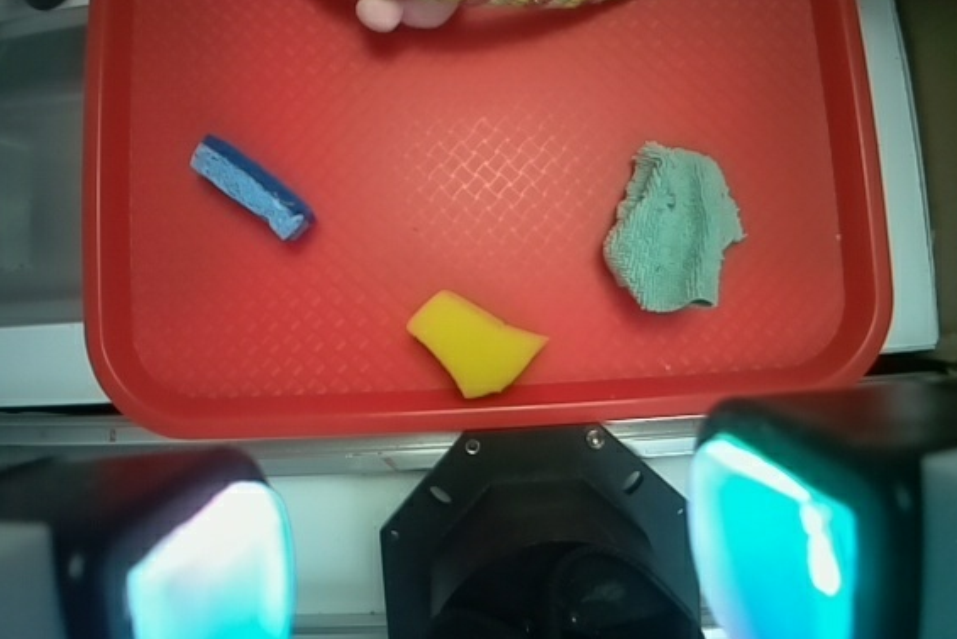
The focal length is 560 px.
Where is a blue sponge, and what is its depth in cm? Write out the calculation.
Position in the image: (253, 188)
Edge pixels: (239, 205), (265, 171)
Apparent size = √((265 - 239)² + (205 - 171)²) = 43 px
Physical size ≈ 2.1 cm
Depth = focal length · physical size / apparent size = 560 · 2.1 / 43 = 27.3 cm
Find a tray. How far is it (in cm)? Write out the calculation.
Position in the image: (134, 361)
Edge pixels: (85, 154), (876, 154)
Apparent size = 876 - 85 = 791 px
Physical size ≈ 40.7 cm
Depth = focal length · physical size / apparent size = 560 · 40.7 / 791 = 28.8 cm
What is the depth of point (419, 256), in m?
0.282
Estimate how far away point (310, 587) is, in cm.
27.1
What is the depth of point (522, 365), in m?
0.261
